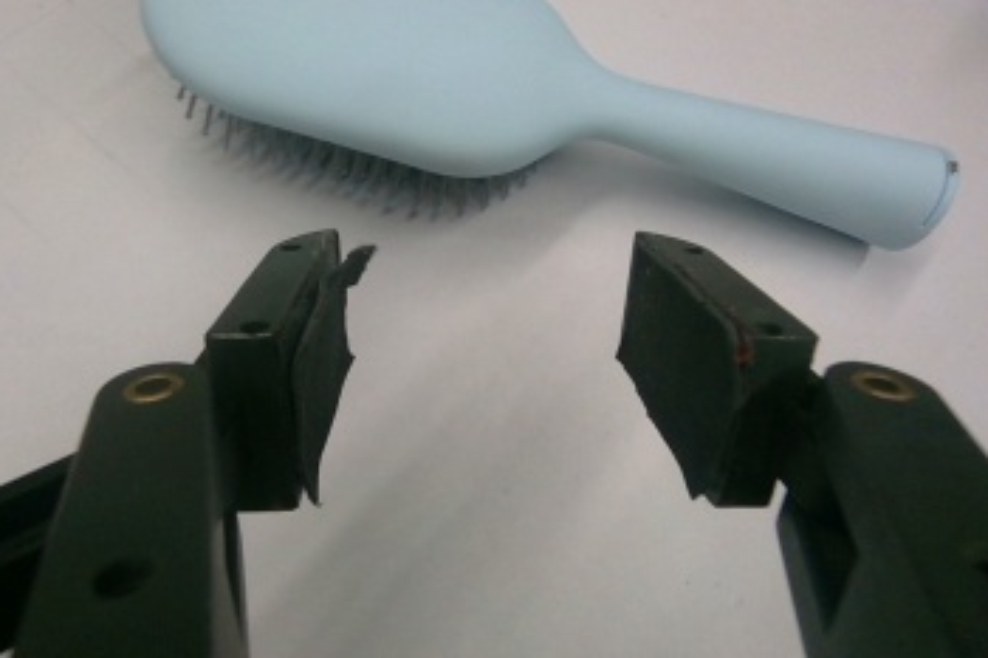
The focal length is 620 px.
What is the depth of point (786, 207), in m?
0.18
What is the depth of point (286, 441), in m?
0.08
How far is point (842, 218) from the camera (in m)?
0.17
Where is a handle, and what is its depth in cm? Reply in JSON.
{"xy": [859, 182], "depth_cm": 16.7}
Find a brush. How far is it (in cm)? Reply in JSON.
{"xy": [407, 86], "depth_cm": 15.6}
